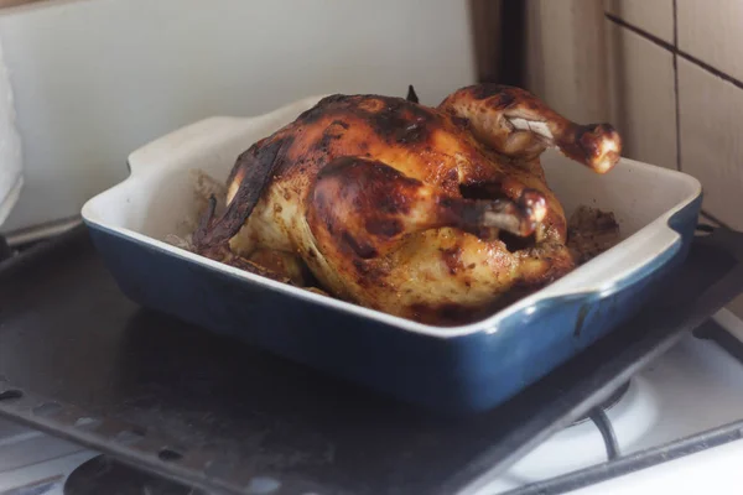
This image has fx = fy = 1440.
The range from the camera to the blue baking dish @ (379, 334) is 75.9 cm.
